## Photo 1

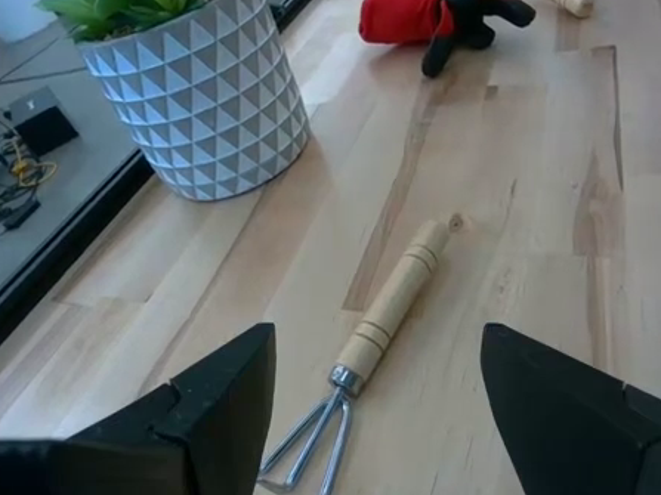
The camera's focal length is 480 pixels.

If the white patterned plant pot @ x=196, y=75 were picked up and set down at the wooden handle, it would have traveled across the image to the right.
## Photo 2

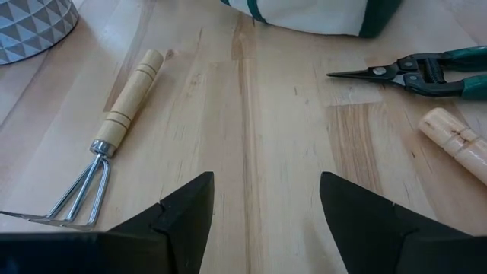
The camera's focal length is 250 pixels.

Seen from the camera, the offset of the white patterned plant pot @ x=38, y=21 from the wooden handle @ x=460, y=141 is 33.7 cm to the left, 12.5 cm up and 12.0 cm forward.
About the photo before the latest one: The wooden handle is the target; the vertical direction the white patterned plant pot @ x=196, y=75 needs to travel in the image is down.
